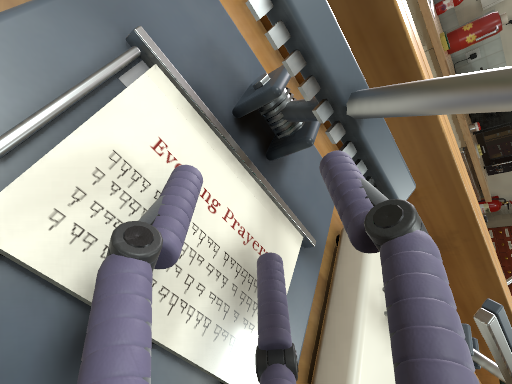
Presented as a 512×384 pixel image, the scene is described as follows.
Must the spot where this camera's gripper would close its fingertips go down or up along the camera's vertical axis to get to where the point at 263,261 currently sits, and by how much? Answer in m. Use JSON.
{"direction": "down", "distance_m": 0.024}

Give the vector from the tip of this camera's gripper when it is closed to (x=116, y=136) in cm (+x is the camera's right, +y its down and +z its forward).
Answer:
(-6.4, -3.5, -0.3)

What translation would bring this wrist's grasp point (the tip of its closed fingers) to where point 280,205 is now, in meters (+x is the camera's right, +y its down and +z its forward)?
(0.013, -0.002, 0.073)

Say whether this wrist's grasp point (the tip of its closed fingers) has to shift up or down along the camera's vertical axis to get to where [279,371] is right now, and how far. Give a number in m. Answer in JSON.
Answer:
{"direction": "down", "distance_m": 0.056}

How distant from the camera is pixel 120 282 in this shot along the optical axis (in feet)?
0.23

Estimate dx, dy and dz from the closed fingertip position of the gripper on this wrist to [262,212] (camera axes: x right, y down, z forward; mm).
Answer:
(0, 2, 60)

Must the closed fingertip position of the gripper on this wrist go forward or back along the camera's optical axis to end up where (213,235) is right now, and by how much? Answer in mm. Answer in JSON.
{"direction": "forward", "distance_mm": 26}

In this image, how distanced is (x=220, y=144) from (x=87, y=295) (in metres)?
0.10

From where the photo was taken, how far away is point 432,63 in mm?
1840

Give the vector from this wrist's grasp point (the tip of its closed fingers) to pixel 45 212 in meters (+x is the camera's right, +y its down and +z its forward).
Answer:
(-0.076, -0.005, -0.028)

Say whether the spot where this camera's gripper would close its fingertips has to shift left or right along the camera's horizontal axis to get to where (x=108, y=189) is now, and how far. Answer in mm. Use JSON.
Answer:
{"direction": "left", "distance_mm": 63}

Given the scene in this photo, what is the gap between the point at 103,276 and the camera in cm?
7.3

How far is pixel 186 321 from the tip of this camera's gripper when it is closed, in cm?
5.9

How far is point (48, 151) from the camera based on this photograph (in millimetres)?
113

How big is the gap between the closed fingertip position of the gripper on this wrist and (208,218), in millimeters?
39

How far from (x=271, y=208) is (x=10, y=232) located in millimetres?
136

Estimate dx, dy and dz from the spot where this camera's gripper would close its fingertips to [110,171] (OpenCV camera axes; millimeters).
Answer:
(-64, -20, -8)

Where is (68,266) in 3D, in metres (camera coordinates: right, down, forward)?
(-0.066, 0.026, 0.103)

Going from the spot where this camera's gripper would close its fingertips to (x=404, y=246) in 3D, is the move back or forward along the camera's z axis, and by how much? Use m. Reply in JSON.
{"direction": "back", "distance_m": 0.058}

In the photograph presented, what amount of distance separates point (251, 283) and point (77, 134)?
11.4cm
